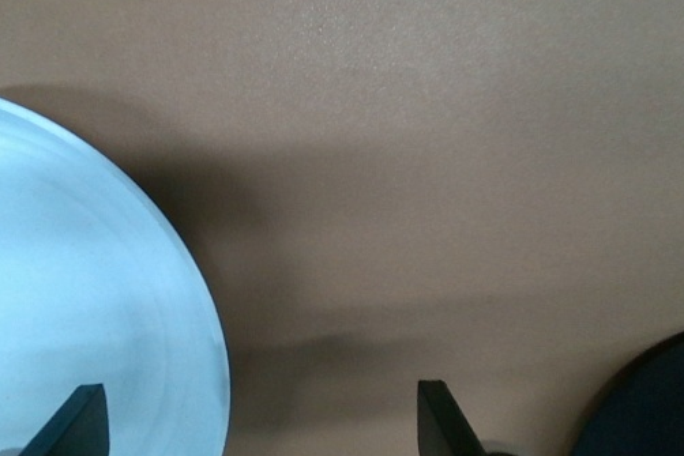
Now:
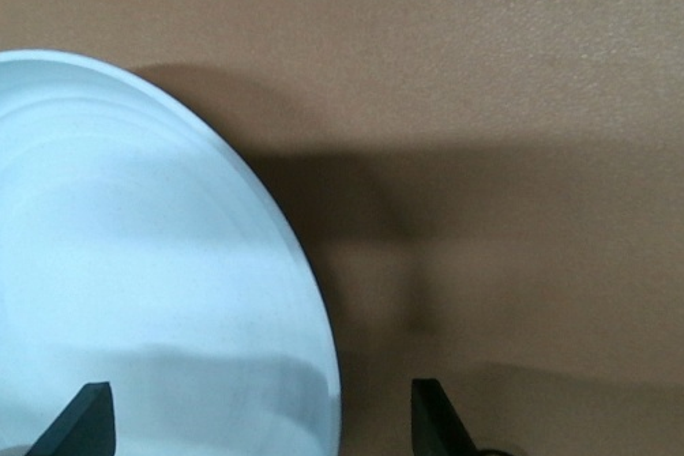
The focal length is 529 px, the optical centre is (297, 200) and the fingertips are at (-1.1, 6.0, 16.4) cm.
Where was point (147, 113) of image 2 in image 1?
[8, 133]
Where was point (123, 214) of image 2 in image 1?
out of view
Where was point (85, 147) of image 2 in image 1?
out of view
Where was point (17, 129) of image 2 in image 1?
out of view
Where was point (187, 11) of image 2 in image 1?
[36, 35]
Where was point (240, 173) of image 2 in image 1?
[116, 178]
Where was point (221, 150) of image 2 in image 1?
[91, 161]
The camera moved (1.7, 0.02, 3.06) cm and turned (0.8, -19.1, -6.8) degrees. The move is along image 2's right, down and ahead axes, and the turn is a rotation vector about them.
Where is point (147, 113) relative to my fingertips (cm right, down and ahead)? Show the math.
In image 1: (8, 133)
Lens distortion: small
Corrected for the turn = (8, 133) rotated by (-0.8, 19.1, 6.8) degrees = (216, 127)
Shift in x = 216 - 147 = 69 px
Pixels from centre = 216 - 297 = -81 px
Depth = (focal length × move right - pixels from centre × move ahead) / shift = (529 × 1.7 - (-81) × 3.06) / 69 = (899.3 - (-247.86)) / 69 = 1147.16 / 69 = 16.6 cm
Right of the camera = (x - centre x) × depth / focal length = (147 - 297) × 16.6 / 529 = -4.7 cm
Down from the camera = (y - centre y) × depth / focal length = (113 - 200) × 16.6 / 529 = -2.7 cm
From the fingertips = (right, down, depth) - fingertips = (-4.7, -2.7, 16.6) - (-1.1, 6.0, 16.4) = (-3.6, -8.7, 0.2) cm
Between the fingers? no
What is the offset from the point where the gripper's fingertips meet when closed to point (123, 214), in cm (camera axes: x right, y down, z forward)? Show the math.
In image 1: out of view, so can't triangulate
Depth ≈ 19.0 cm
Right of the camera = (x - centre x) × depth / focal length = (123 - 297) × 19.0 / 529 = -6.2 cm
Down from the camera = (y - centre y) × depth / focal length = (214 - 200) × 19.0 / 529 = 0.5 cm
From the fingertips = (right, down, depth) - fingertips = (-6.2, 0.5, 19.0) - (-1.1, 6.0, 16.4) = (-5.1, -5.5, 2.6) cm
Between the fingers? no
